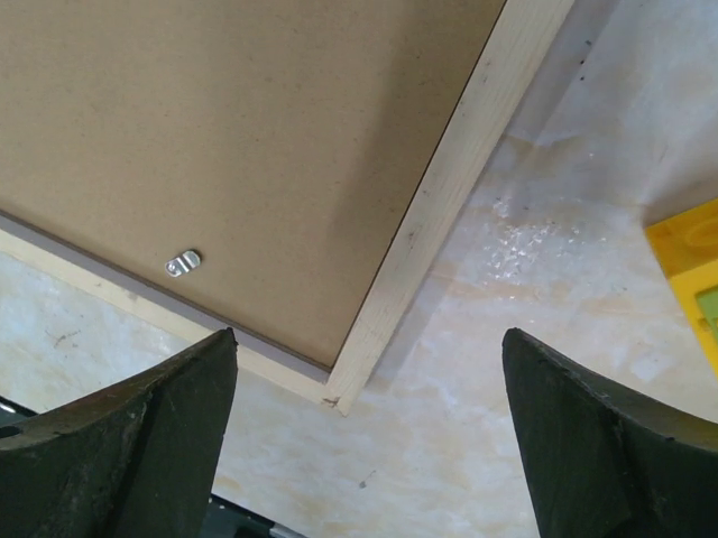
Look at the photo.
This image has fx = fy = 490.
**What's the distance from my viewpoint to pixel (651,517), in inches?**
~2.7 inches

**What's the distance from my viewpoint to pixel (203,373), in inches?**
~4.7 inches

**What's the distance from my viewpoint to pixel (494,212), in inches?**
~6.9 inches

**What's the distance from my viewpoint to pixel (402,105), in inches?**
~6.2 inches

